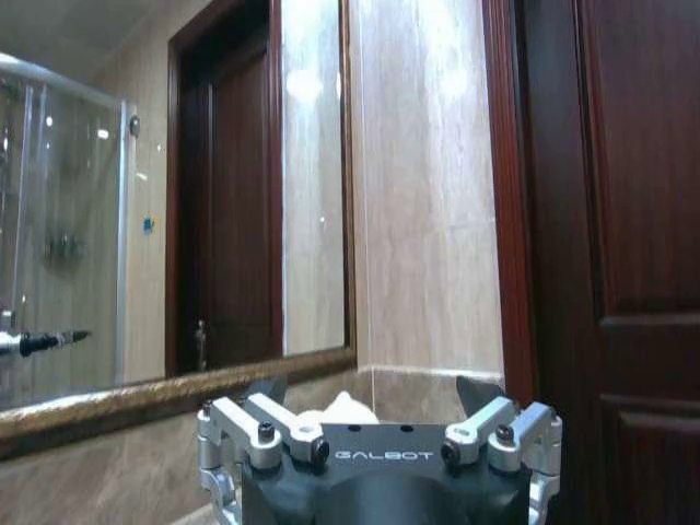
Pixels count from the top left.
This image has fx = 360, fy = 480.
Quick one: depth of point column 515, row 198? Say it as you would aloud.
Eighty-five centimetres.

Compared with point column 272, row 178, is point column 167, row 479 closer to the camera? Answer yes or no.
Yes.

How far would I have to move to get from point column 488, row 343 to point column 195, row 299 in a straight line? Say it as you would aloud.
One hundred thirty-seven centimetres.

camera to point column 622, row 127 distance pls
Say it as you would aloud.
Eighty-four centimetres.

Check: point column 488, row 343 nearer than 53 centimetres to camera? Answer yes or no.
No.

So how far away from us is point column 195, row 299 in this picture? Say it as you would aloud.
One hundred seventy-one centimetres.

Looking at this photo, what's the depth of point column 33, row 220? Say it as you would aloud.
One hundred seventy-four centimetres.

